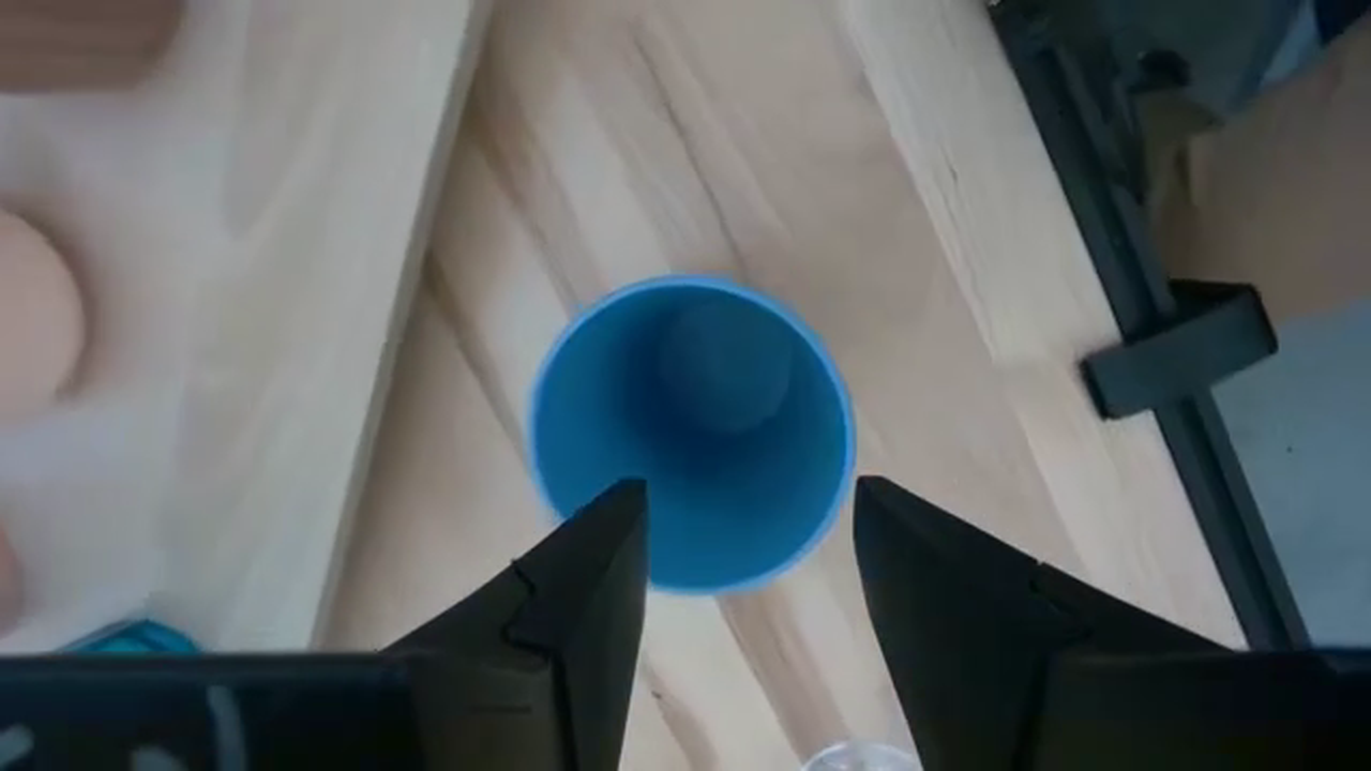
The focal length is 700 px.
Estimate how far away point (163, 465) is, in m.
0.263
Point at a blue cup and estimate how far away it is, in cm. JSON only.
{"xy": [688, 392], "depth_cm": 27.5}
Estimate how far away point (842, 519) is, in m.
0.277
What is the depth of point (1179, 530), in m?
0.260
